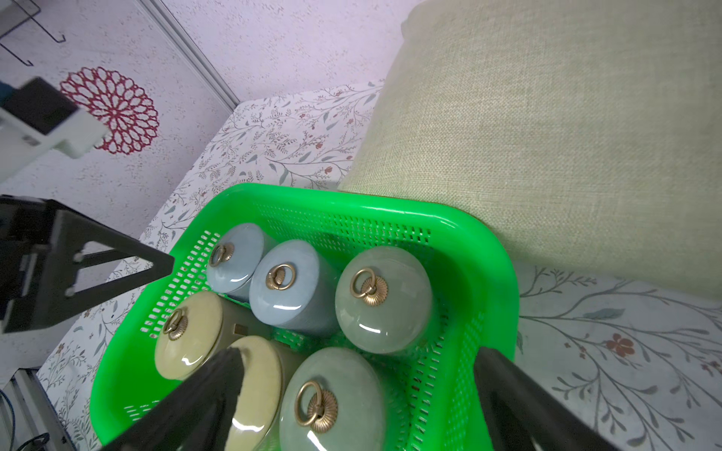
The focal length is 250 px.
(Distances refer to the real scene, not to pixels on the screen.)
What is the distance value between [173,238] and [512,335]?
1.984 feet

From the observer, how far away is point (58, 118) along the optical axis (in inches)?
7.03

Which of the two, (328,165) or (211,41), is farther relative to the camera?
(211,41)

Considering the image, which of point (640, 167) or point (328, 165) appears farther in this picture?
point (328, 165)

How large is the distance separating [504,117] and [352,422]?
22.8cm

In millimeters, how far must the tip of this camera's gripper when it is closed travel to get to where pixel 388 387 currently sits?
120

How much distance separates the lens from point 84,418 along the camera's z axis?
37.8 centimetres

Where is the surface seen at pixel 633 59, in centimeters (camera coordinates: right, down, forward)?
(18.7, -10.2, 17.0)

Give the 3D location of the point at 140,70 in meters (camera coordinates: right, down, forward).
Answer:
(-0.531, -0.342, 0.614)

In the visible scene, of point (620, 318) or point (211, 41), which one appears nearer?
point (620, 318)

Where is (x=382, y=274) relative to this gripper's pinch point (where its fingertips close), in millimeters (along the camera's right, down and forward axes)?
(19, -11, 104)

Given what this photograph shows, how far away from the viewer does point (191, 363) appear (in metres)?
0.239

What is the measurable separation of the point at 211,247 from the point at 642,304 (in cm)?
46.0

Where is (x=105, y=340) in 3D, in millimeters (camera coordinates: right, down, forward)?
(-450, 199, 448)

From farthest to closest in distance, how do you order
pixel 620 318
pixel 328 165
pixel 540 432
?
pixel 328 165 > pixel 620 318 > pixel 540 432

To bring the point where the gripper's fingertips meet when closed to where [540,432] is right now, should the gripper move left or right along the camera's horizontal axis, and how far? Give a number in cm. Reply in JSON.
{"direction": "right", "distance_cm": 4.6}

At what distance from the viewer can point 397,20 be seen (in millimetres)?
468

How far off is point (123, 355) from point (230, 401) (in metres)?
0.294

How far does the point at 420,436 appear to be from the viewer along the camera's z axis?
21.8cm

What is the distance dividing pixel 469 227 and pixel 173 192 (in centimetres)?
70.6

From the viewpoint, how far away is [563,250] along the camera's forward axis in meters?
0.181

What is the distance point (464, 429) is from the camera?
14.7 cm

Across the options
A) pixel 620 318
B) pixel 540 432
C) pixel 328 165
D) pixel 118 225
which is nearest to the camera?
pixel 540 432

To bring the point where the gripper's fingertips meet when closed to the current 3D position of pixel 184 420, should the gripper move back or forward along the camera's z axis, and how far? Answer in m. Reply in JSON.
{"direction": "back", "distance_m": 0.029}

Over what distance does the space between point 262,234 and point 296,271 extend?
0.084 m

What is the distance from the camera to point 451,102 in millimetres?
218

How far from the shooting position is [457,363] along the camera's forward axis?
226 millimetres
